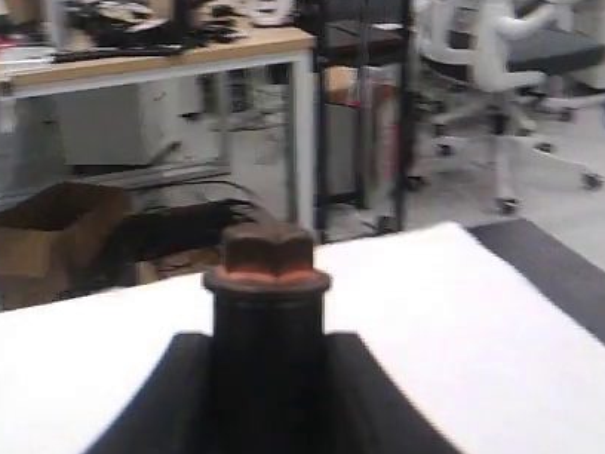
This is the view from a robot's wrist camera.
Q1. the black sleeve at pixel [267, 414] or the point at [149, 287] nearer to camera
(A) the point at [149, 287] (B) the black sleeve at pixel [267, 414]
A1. B

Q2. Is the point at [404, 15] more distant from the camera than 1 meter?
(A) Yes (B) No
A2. A

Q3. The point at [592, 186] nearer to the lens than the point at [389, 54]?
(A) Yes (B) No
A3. B

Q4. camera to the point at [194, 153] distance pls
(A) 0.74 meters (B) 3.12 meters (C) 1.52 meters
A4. B

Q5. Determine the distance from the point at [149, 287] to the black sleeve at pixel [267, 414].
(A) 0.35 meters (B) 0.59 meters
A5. B

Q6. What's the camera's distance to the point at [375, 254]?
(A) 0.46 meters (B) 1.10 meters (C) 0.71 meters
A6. C

